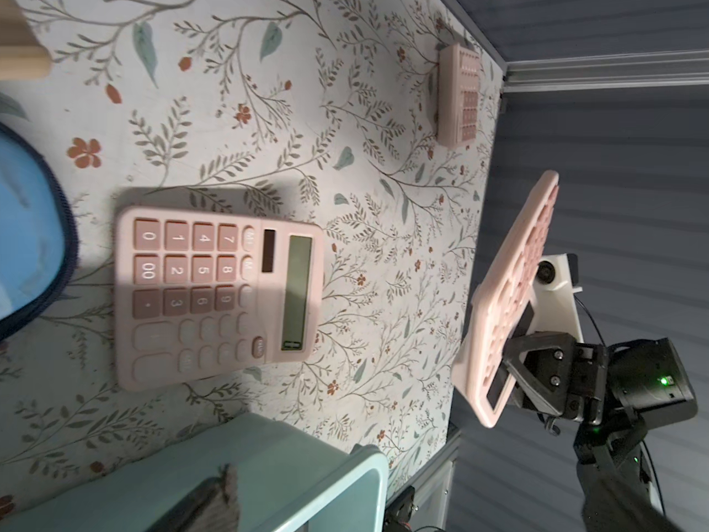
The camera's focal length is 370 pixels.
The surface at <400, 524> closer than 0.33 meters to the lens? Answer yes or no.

No

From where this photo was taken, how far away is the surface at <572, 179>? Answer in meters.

0.654 meters

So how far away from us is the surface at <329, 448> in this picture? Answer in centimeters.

29.0 centimeters

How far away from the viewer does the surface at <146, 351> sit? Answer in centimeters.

27.2 centimeters

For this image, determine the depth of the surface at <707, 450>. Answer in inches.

20.7 inches

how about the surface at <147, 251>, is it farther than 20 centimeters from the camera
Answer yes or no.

Yes

